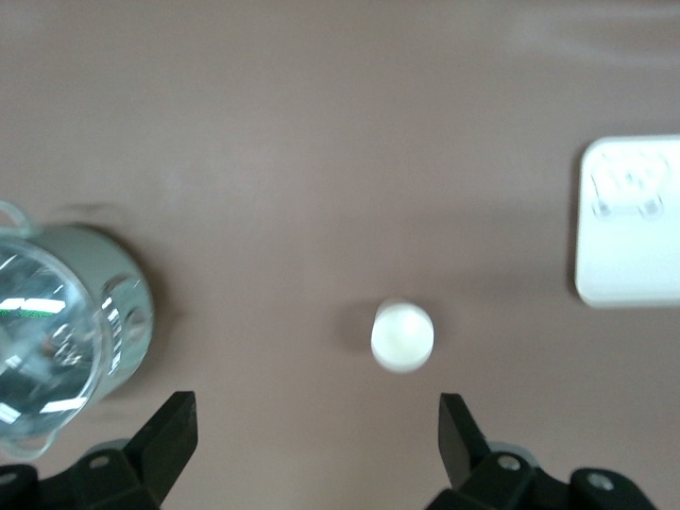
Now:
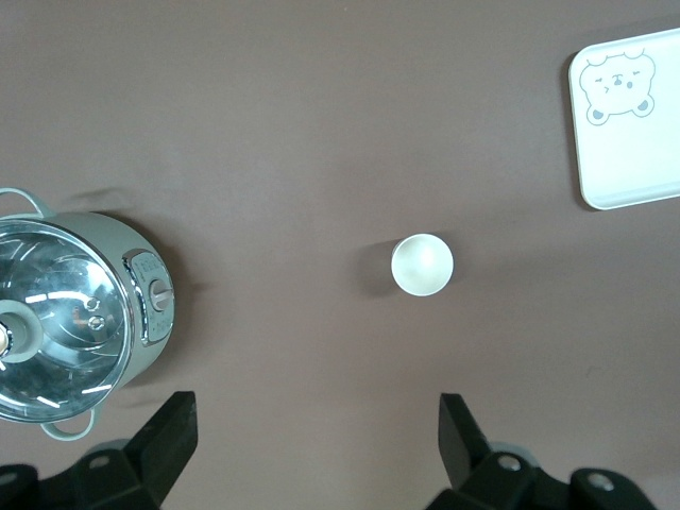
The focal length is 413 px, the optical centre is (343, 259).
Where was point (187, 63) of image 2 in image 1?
[199, 92]
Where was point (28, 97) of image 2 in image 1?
[35, 101]
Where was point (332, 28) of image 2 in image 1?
[350, 79]
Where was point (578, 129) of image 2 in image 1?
[582, 218]
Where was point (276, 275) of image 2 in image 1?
[258, 315]
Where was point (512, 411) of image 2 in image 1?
hidden
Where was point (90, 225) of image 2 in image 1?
[76, 245]
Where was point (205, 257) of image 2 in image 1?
[190, 287]
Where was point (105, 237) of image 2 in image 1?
[90, 262]
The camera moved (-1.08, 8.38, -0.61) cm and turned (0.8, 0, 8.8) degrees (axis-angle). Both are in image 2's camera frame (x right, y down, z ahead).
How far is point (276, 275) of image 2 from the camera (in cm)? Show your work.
In image 1: (258, 315)
Lens distortion: small
With the camera's turn undone = (258, 315) rotated by (-0.8, 0, -8.8) degrees = (268, 333)
Disparity in y = 333 - 275 = 58 px
Pixels from centre = 333 - 259 = 74 px
Depth = (focal length × move down - pixels from centre × move ahead) / disparity = (413 × 8.38 - 74 × (-0.61)) / 58 = (3460.94 - (-45.14)) / 58 = 3506.08 / 58 = 60.4 cm
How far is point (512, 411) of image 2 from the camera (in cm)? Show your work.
In image 1: hidden, so can't triangulate
Depth by eye ≈ 62.4 cm
